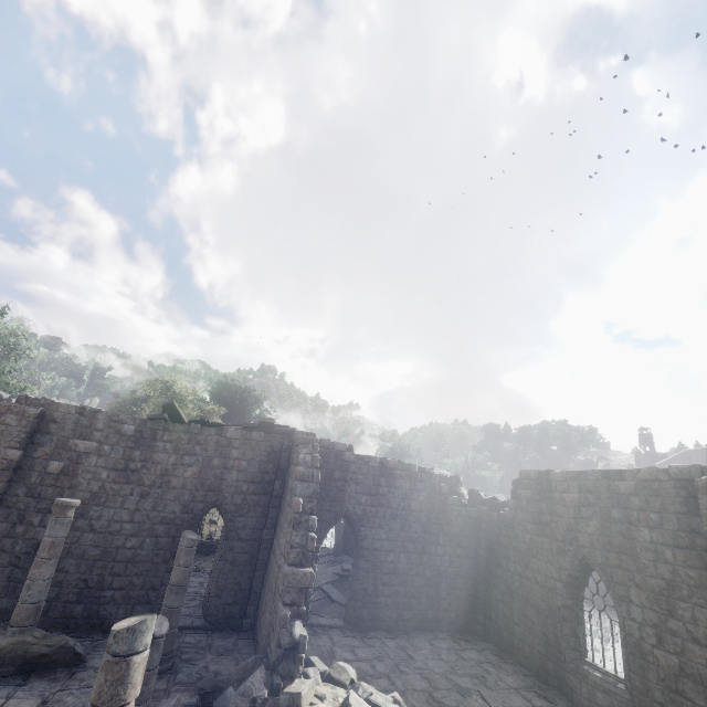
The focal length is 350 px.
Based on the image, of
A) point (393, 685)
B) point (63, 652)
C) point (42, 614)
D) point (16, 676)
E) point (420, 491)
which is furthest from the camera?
point (420, 491)

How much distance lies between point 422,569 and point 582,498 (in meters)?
7.26

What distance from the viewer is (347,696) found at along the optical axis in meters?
7.72

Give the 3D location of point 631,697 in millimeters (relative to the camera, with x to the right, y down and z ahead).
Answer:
(7509, 9301, 9555)

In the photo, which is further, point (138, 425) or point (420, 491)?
point (420, 491)

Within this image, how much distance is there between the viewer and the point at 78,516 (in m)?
12.3

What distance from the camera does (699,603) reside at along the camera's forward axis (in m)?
8.67

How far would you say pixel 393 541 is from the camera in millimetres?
15242

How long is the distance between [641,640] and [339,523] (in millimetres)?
16109

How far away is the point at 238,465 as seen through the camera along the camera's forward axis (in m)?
14.3

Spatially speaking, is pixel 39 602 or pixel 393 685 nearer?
pixel 39 602

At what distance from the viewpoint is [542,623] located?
41.1ft

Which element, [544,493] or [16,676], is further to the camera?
[544,493]

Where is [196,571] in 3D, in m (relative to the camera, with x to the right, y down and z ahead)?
(-8.25, 11.43, 18.52)

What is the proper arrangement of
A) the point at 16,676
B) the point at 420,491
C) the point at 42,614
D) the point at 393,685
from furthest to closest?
1. the point at 420,491
2. the point at 42,614
3. the point at 393,685
4. the point at 16,676

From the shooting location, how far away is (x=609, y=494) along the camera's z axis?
1128 centimetres

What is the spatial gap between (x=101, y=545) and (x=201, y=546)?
33.1 ft

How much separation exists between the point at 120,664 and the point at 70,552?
1072cm

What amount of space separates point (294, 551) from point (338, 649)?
5.61 m

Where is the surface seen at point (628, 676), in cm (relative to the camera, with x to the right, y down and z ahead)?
(755, 888, 972)

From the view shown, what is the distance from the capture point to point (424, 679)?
36.1 feet

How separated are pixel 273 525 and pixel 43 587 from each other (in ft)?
22.1

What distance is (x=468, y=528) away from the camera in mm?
16344
